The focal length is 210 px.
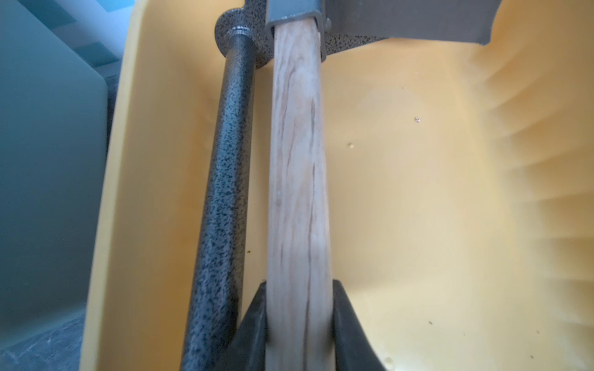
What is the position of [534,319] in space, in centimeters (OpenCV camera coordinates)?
(14.2, 7.8, 12.4)

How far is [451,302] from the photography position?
130mm

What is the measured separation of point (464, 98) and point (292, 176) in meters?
0.17

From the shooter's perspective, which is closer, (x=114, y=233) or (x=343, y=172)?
(x=114, y=233)

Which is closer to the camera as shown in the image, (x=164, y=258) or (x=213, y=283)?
(x=213, y=283)

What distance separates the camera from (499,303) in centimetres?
12.7

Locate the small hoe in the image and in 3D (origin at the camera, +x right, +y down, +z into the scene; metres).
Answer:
(297,161), at (0.000, -0.007, 0.079)

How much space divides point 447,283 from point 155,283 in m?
0.17

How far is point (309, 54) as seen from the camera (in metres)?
0.09

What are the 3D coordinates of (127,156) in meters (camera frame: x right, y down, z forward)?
(-0.080, -0.011, 0.097)

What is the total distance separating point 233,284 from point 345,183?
9.8 cm

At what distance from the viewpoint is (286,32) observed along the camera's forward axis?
96mm

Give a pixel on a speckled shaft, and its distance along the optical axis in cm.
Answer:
(225, 179), 9.8 cm

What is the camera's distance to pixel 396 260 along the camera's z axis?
138 mm

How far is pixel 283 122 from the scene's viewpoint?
0.276 feet

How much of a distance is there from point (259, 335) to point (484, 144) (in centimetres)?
18.5

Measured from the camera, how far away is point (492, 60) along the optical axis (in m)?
0.16

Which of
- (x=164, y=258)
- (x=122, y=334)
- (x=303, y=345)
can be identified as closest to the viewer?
(x=303, y=345)

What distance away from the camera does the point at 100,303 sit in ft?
0.26
